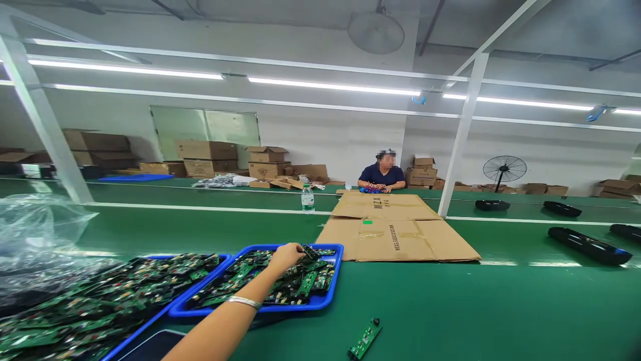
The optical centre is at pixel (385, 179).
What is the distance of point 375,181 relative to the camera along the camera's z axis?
1843mm

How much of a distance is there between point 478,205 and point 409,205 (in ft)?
2.147

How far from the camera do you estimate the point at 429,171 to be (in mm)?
3612

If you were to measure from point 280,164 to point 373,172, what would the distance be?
2270 millimetres

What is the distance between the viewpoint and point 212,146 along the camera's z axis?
11.939 feet

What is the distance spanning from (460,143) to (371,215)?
28.84 inches

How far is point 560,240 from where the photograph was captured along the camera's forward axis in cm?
87.0

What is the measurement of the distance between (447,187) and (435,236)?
14.75 inches

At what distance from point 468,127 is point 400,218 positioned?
29.38 inches

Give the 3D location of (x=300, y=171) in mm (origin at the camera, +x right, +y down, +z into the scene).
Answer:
(-1951, -258, 3651)

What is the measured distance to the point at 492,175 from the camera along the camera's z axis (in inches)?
159.57

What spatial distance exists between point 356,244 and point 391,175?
4.377 feet

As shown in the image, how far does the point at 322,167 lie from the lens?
12.193 feet

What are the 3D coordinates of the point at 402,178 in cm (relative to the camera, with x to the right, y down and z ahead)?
(22.2, -2.8, 198.9)

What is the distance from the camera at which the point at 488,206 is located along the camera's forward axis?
135.0 cm

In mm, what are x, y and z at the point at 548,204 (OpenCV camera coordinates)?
(1508, 299, 1466)

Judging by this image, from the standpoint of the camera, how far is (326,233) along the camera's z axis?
0.722 metres

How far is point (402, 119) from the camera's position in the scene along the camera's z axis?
2.701 metres
